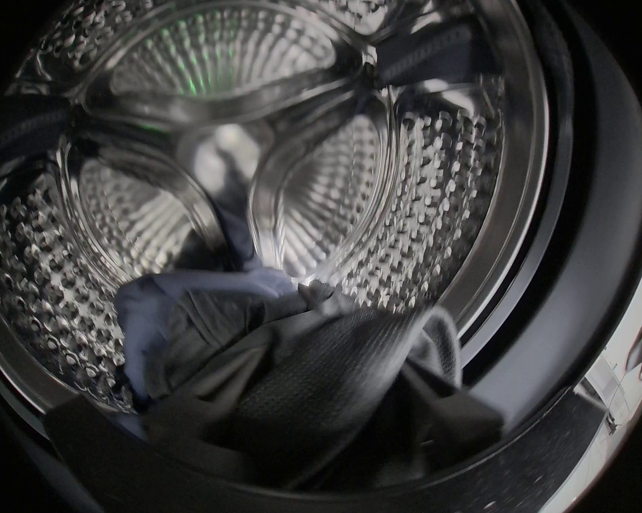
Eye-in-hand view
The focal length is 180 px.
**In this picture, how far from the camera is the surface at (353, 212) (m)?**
I'd say 0.328m.

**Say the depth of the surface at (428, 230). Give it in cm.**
Approximately 22.8cm.

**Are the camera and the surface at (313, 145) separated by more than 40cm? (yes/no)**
No

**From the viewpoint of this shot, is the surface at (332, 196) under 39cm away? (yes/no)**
Yes

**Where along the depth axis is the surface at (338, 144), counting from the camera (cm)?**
It's roughly 23.1cm from the lens.

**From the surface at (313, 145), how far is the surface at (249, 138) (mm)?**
Looks like 80mm.

